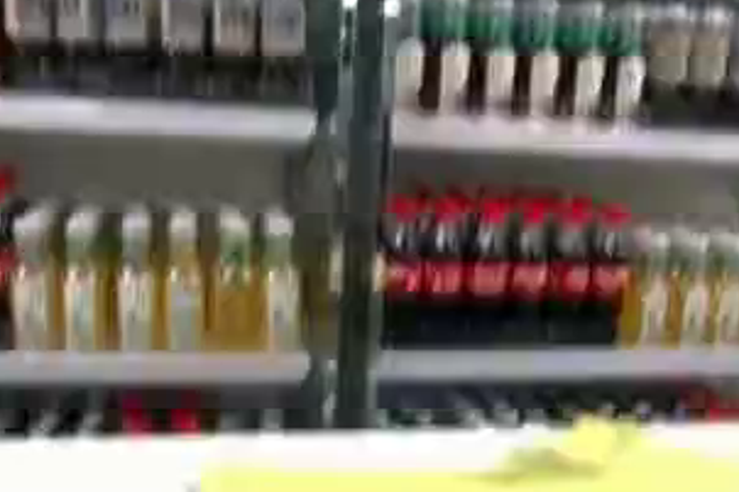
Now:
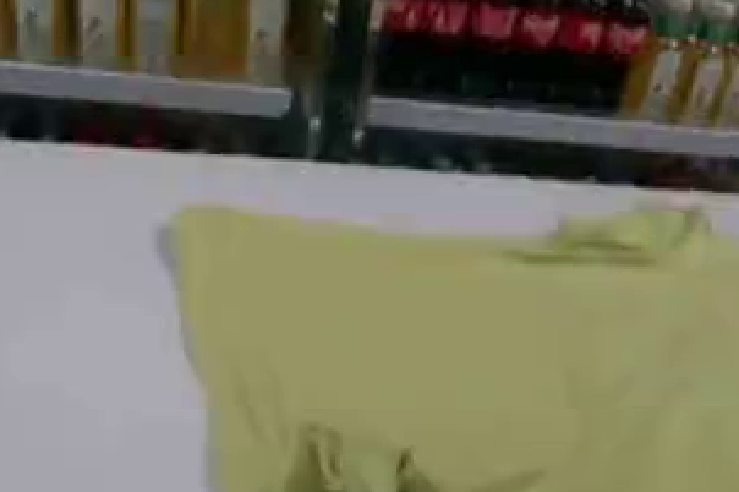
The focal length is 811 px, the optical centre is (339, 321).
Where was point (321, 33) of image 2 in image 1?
[331, 304]
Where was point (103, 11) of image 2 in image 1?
[139, 305]
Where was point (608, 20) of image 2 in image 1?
[592, 265]
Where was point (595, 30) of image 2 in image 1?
[582, 275]
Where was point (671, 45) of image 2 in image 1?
[656, 280]
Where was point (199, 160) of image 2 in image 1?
[213, 440]
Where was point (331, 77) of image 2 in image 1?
[342, 342]
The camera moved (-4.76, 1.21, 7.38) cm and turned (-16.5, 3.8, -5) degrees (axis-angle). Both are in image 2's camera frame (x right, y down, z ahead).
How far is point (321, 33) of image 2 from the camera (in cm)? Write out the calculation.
Same point in image 1: (331, 304)
Lens distortion: small
With the camera's turn undone = (331, 304) rotated by (16.5, -3.8, 5) degrees = (287, 59)
Shift in x = 287 - 321 = -34 px
Pixels from centre = 287 - 339 = -52 px
Depth = (focal length · move right - pixels from centre · move ahead) / shift = (811 · (-4.76) - (-52) · 7.38) / (-34) = (-3860.36 - (-383.76)) / (-34) = -3476.6 / (-34) = 102.3 cm
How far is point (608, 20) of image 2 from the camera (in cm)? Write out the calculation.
Same point in image 1: (592, 265)
Lens distortion: small
With the camera's turn undone = (592, 265) rotated by (16.5, -3.8, 5) degrees = (562, 44)
Shift in x = 562 - 608 = -46 px
Pixels from centre = 562 - 339 = 223 px
Depth = (focal length · move right - pixels from centre · move ahead) / shift = (811 · (-4.76) - 223 · 7.38) / (-46) = (-3860.36 - 1645.74) / (-46) = -5506.1 / (-46) = 119.7 cm
